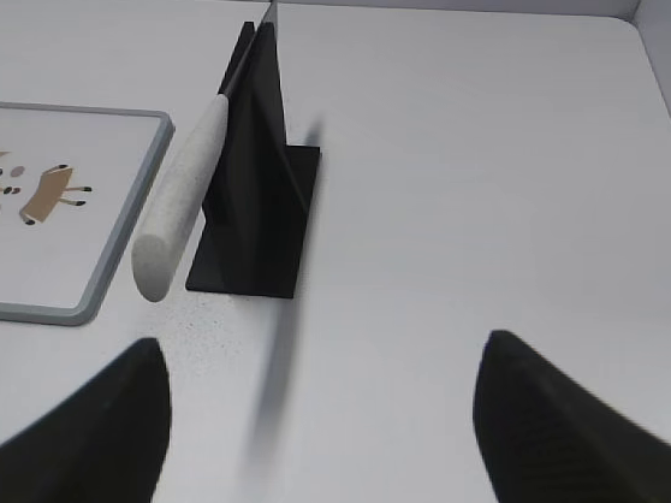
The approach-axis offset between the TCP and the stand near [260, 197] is 302mm.
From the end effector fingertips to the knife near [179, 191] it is 183mm.
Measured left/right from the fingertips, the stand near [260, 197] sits 42mm left.
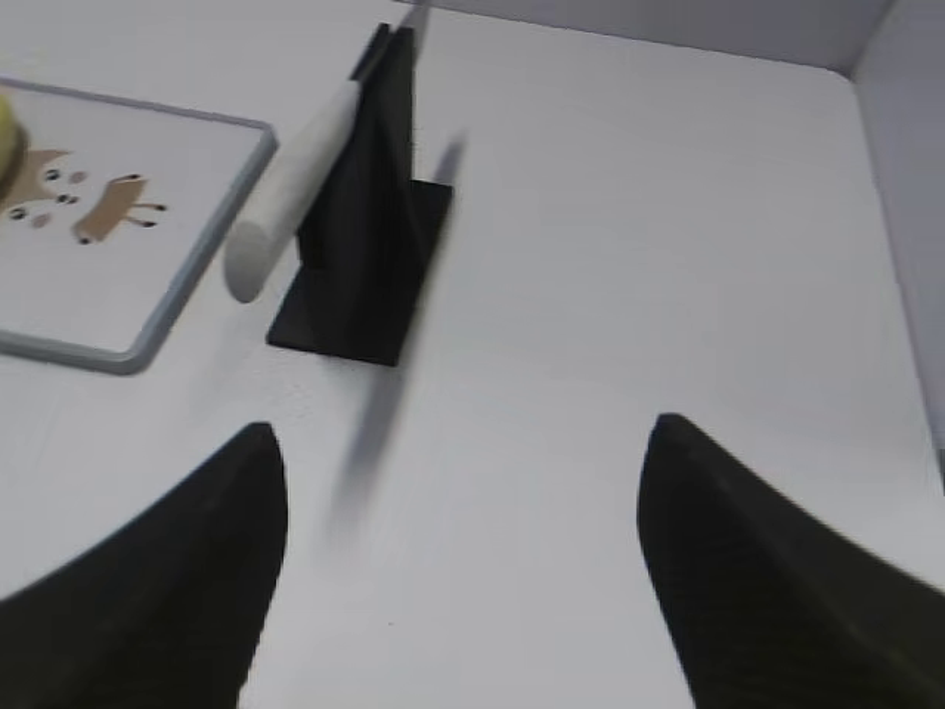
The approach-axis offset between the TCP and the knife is 196mm.
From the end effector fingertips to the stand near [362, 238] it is 296mm.
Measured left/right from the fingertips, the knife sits 70mm left.
